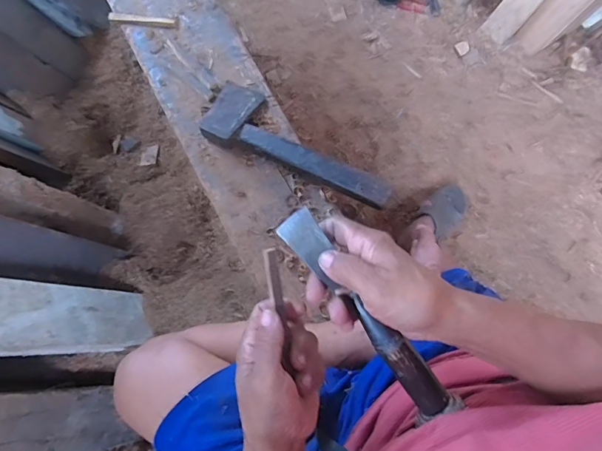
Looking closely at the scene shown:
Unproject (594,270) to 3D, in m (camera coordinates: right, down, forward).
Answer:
(0.835, 0.129, 1.231)

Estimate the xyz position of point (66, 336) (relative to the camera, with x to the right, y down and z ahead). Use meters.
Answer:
(-0.442, 0.210, 0.819)

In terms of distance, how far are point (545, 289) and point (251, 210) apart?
3.239ft

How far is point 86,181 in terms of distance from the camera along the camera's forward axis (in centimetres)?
119.2

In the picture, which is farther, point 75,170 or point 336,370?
point 75,170

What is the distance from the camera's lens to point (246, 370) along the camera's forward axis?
0.369 meters

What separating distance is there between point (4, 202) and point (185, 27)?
51.1 centimetres

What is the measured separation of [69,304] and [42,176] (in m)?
0.436

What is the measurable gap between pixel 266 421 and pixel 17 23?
1296 mm

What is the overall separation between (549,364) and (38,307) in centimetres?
81.2

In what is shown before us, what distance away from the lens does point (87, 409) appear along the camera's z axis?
851 millimetres

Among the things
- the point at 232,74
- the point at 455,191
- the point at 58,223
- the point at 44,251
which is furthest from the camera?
the point at 455,191

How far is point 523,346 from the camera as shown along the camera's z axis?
34.8cm

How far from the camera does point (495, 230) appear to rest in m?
1.282

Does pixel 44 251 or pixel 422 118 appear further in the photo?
pixel 422 118

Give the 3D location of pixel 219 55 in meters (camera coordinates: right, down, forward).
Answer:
(-0.144, -0.301, 0.766)

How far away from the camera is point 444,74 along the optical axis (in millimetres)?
1357

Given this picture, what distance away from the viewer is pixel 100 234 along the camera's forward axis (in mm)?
1073

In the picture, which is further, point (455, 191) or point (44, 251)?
point (455, 191)

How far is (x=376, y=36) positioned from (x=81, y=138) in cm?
95.5

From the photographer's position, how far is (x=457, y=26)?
1.371m

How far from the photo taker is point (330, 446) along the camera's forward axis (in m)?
0.478

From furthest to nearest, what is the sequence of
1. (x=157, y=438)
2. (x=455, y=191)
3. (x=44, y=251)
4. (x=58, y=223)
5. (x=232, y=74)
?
(x=455, y=191)
(x=58, y=223)
(x=44, y=251)
(x=232, y=74)
(x=157, y=438)
